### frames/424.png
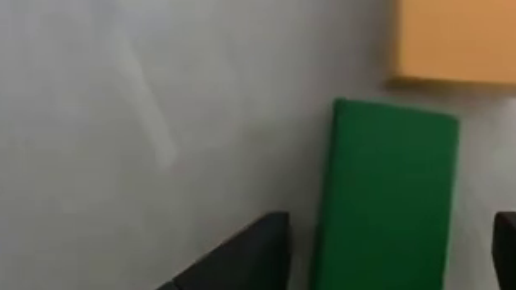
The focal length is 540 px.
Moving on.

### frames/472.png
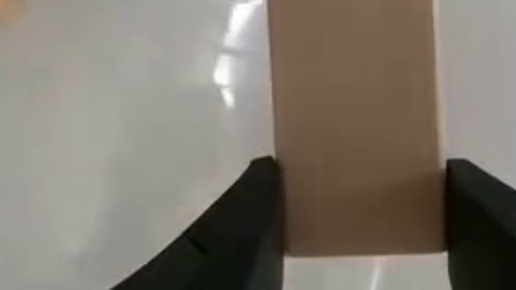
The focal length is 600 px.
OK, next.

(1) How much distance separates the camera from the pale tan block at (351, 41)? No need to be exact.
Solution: approx. 10 cm
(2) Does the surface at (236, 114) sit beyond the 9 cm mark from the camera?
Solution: yes
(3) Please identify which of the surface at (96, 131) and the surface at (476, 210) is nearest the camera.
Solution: the surface at (476, 210)
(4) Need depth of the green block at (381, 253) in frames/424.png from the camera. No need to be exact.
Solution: approx. 9 cm
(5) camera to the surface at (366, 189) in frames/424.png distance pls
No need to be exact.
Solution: approx. 9 cm
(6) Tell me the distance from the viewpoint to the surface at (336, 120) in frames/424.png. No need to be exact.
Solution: approx. 9 cm
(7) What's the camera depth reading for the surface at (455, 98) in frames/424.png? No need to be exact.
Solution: approx. 10 cm
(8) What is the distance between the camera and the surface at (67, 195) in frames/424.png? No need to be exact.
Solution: approx. 11 cm
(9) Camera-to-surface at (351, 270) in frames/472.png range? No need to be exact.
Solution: approx. 20 cm
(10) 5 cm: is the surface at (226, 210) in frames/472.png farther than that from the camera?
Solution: yes
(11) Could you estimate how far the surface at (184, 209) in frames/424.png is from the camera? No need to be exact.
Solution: approx. 11 cm
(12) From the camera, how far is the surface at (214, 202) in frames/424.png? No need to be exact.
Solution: approx. 11 cm
